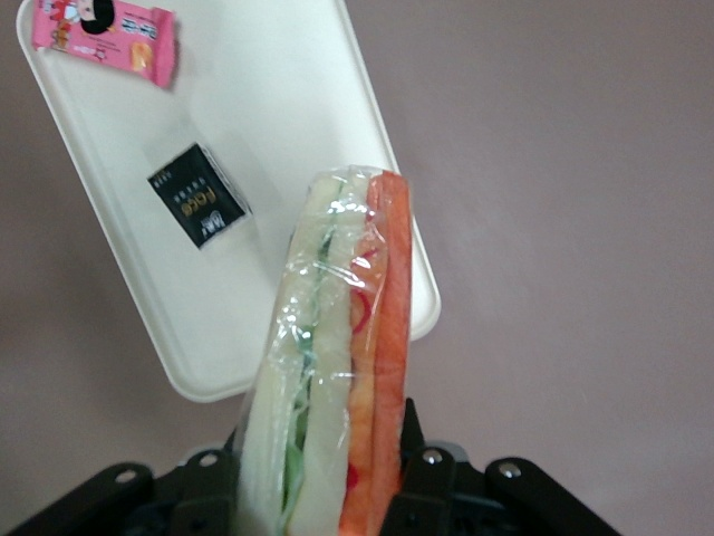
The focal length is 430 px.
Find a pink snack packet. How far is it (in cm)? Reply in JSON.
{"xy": [117, 34], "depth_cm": 32.7}
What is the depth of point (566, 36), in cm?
34.9
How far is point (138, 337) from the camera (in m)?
0.41
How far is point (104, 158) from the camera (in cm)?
37.9
